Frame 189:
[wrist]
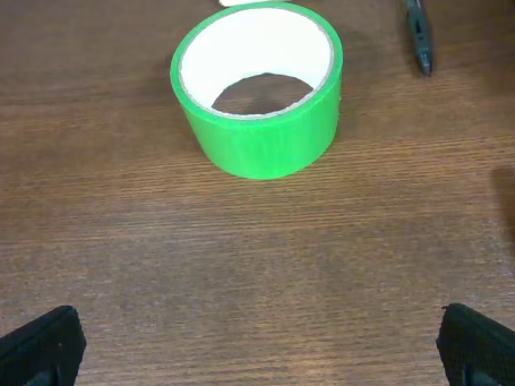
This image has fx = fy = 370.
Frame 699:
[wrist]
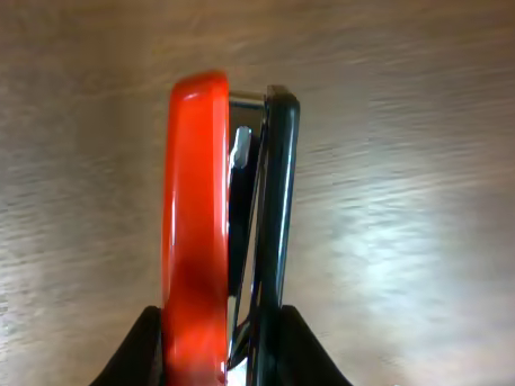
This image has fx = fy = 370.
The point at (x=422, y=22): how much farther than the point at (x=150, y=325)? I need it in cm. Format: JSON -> {"value_cm": 5.4}
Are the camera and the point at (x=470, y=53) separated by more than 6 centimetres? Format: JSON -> {"value": true}
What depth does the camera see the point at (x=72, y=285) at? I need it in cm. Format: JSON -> {"value_cm": 13.4}
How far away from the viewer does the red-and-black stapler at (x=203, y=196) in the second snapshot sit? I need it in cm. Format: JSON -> {"value_cm": 7.0}
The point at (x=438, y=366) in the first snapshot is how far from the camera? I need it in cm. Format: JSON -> {"value_cm": 15.7}
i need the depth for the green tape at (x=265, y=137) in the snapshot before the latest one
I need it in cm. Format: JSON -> {"value_cm": 17.7}
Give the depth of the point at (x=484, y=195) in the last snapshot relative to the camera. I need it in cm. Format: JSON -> {"value_cm": 16.5}
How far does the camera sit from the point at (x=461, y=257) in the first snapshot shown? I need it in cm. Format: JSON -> {"value_cm": 17.6}
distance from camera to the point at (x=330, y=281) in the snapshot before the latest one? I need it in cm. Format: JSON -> {"value_cm": 18.0}
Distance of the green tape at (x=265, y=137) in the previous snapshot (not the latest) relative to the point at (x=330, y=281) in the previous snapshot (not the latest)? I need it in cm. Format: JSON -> {"value_cm": 7.7}
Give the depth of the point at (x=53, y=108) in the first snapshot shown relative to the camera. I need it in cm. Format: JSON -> {"value_cm": 26.2}
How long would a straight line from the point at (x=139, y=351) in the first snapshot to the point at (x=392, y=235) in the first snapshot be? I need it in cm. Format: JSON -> {"value_cm": 13.8}
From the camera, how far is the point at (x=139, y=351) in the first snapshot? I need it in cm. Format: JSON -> {"value_cm": 17.7}
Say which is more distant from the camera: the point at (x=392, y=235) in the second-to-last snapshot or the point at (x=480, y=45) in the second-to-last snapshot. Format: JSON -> {"value": "point at (x=480, y=45) in the second-to-last snapshot"}
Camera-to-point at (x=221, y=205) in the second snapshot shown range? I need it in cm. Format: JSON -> {"value_cm": 7.1}
